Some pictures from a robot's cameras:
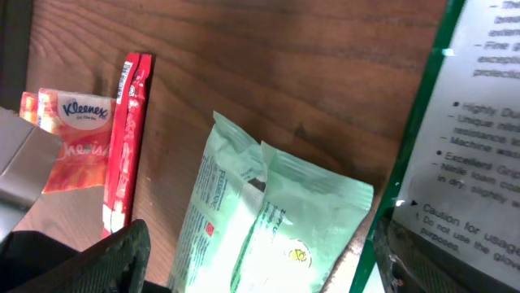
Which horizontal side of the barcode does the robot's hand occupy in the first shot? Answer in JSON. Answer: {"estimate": "right"}
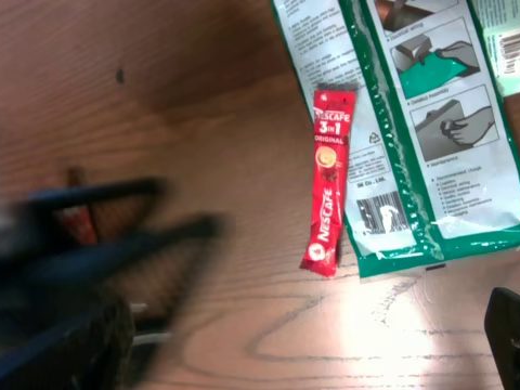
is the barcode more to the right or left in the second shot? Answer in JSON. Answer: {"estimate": "right"}
